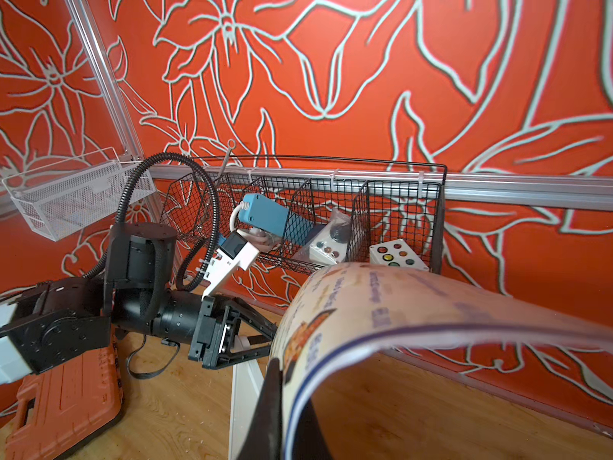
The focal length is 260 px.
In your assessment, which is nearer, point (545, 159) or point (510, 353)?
point (545, 159)

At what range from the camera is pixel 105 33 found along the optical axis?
1.919 ft

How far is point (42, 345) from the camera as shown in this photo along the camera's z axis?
23.3 cm

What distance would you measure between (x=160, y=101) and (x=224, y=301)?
1.833 feet

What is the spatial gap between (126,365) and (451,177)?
32.74 inches

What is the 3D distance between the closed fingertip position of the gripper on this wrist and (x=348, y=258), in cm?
30.6

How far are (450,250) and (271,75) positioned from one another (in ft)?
1.41

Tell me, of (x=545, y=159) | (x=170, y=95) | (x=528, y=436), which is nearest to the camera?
(x=545, y=159)

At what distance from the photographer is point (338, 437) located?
49.1 centimetres

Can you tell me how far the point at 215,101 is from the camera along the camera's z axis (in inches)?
21.20

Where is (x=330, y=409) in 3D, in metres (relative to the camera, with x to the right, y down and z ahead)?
(0.046, 0.336, 0.530)

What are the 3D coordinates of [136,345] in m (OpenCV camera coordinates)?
(-0.483, 0.305, 0.694)

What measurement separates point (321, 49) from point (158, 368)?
0.76m

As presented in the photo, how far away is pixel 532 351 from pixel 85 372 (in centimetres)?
93.3

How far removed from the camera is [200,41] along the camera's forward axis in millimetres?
488

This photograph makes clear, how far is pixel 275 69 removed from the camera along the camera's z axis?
0.45 meters

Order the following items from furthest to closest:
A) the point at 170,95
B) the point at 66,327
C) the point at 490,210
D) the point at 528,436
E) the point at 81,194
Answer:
1. the point at 170,95
2. the point at 81,194
3. the point at 528,436
4. the point at 490,210
5. the point at 66,327

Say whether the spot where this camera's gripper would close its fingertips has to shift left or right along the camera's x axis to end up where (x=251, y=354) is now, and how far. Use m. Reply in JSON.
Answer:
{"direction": "left", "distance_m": 0.057}

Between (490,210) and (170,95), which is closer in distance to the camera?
(490,210)

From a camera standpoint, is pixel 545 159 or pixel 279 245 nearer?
pixel 545 159

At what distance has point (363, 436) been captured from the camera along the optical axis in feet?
1.61

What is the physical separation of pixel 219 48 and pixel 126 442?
29.75 inches

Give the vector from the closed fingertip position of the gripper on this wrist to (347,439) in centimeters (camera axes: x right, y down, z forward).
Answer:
(8.1, 30.9, 39.2)

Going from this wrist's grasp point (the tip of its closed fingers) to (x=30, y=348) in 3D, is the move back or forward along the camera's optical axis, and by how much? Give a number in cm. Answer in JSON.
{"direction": "forward", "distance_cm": 13.1}

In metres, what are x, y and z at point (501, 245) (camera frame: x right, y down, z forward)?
(0.305, 0.022, 0.436)

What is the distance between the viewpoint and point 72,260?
654 mm

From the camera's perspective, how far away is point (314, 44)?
40.5 cm
